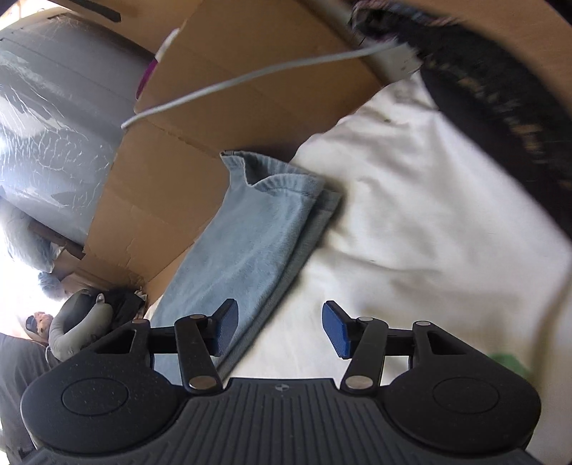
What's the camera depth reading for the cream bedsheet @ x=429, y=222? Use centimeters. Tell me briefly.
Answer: I'd say 15.4 centimeters.
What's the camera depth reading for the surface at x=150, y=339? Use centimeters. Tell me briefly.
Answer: I'd say 8.2 centimeters.
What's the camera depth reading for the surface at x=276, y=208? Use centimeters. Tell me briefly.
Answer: I'd say 28.1 centimeters.
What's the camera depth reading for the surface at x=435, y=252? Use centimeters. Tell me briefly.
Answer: I'd say 14.4 centimeters.
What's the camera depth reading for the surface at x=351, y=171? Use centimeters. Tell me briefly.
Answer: I'd say 21.9 centimeters.
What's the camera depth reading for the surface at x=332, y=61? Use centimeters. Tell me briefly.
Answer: I'd say 23.5 centimeters.
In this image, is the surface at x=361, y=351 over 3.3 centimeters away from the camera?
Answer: yes
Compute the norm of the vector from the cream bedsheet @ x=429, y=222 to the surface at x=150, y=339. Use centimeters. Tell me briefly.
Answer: That's roughly 16.4 centimeters.
